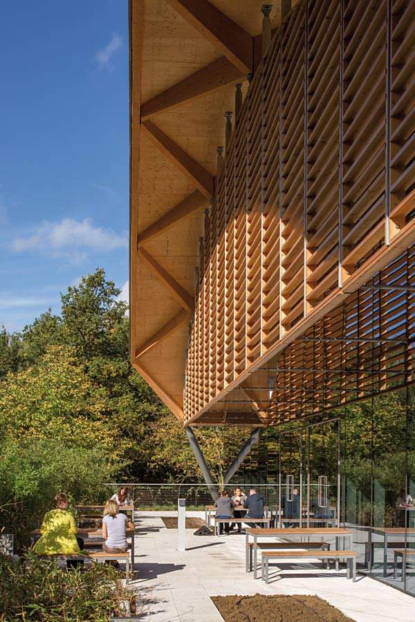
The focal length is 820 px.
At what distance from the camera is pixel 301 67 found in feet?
28.3

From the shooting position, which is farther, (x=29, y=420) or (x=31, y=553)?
(x=29, y=420)

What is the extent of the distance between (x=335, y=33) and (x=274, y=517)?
16.8 m

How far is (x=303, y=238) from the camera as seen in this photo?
8.22m

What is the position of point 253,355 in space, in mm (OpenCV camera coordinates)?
(648, 628, 11562)

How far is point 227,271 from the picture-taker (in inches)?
558

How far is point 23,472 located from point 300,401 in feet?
23.7

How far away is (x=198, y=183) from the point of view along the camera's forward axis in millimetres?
15922

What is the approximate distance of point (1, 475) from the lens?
472 inches

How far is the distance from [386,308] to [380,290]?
0.90 ft

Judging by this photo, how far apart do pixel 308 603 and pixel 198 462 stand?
19195 mm

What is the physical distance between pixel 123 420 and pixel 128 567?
36189 millimetres

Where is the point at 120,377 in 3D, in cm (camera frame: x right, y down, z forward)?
(-551, 416, 5172)

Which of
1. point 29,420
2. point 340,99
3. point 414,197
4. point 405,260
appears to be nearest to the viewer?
point 414,197

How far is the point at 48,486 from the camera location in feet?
48.9

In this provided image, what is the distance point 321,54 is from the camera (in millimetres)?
7801

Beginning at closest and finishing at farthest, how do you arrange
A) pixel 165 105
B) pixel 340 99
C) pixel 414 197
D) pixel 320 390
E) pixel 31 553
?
pixel 414 197, pixel 340 99, pixel 31 553, pixel 165 105, pixel 320 390

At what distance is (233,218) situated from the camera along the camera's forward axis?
1338cm

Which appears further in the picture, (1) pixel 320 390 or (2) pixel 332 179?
(1) pixel 320 390

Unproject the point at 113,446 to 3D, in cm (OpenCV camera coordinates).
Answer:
(-495, 717, 4334)

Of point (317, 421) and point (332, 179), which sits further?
point (317, 421)

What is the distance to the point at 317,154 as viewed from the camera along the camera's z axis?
25.7 ft

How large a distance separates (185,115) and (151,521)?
18.0 metres
